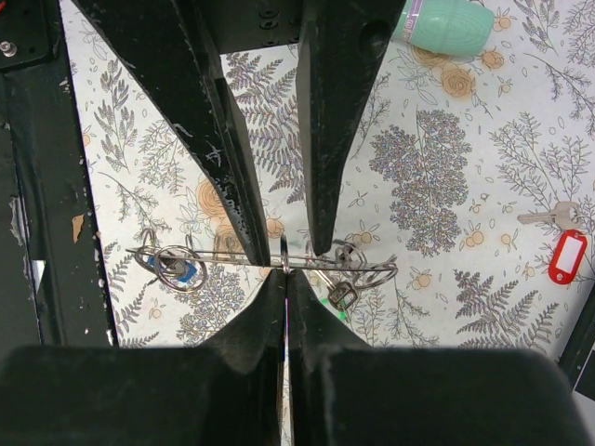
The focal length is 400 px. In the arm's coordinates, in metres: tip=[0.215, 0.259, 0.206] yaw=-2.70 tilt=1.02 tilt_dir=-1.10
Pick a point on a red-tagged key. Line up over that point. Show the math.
Red-tagged key: at (566, 255)
Spot straight below the gripper: (299, 282)
Offset right in the picture ≈ 0.228 m
Offset up in the picture ≈ 0.021 m
Picture right, in the arm's axes = (cos(yaw), sin(yaw)) = (cos(-2.70), sin(-2.70)) = (-0.904, -0.427)
Picture up, in the arm's axes = (-sin(yaw), cos(yaw)) = (0.427, -0.904)
Move = offset right × picture right + offset up × picture up = 0.228 × (-0.904, -0.427) + 0.021 × (0.427, -0.904) = (-0.197, -0.116) m
Goal = tip + move = (0.215, 0.259) + (-0.197, -0.116) = (0.018, 0.143) m
Length of the move = √((-0.197)² + (-0.116)²) = 0.229 m
Lined up already (within 0.02 m)? 0.229 ≥ 0.02, so no
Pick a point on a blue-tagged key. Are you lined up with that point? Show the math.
Blue-tagged key: at (183, 272)
Spot straight below the gripper: (299, 282)
Offset right in the picture ≈ -0.102 m
Offset up in the picture ≈ 0.009 m
Picture right, in the arm's axes = (cos(yaw), sin(yaw)) = (cos(-2.70), sin(-2.70)) = (-0.904, -0.427)
Picture up, in the arm's axes = (-sin(yaw), cos(yaw)) = (0.427, -0.904)
Move = offset right × picture right + offset up × picture up = -0.102 × (-0.904, -0.427) + 0.009 × (0.427, -0.904) = (0.096, 0.035) m
Goal = tip + move = (0.215, 0.259) + (0.096, 0.035) = (0.311, 0.294) m
Length of the move = √(0.096² + 0.035²) = 0.102 m
Lined up (within 0.02 m)? 0.102 ≥ 0.02, so no
